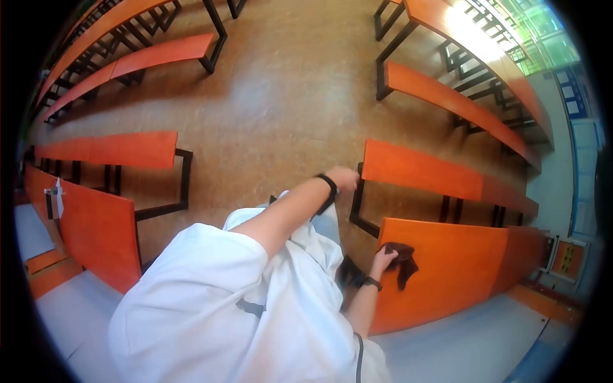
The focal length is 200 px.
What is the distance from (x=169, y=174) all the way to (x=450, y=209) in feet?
8.19

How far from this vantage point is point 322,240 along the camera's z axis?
20.31 inches

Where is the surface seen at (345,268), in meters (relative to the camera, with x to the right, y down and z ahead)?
(0.259, 0.579, 1.381)

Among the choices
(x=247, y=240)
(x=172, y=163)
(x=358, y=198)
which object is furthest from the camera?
(x=358, y=198)

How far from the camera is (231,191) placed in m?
1.38

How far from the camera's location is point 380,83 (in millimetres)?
1379

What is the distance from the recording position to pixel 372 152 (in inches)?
42.24

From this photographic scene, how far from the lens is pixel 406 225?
0.73 m

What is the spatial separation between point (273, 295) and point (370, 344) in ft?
0.94

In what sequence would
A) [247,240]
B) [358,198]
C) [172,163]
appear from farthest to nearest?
[358,198] → [172,163] → [247,240]

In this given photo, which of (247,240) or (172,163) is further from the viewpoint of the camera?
(172,163)

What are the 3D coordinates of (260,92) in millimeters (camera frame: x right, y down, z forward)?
(-407, -788, 1376)

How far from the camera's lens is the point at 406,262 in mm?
717

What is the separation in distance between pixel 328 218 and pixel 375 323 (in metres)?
0.59

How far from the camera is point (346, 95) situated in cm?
146.8

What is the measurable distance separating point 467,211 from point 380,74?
1.59m

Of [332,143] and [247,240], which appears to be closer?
[247,240]

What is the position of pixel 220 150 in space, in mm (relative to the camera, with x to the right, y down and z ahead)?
(-703, -315, 1375)

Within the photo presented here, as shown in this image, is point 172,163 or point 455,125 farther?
point 455,125

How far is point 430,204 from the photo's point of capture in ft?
5.03

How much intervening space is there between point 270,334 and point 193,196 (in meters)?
1.49

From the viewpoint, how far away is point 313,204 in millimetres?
392

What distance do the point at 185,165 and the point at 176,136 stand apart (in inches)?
16.51
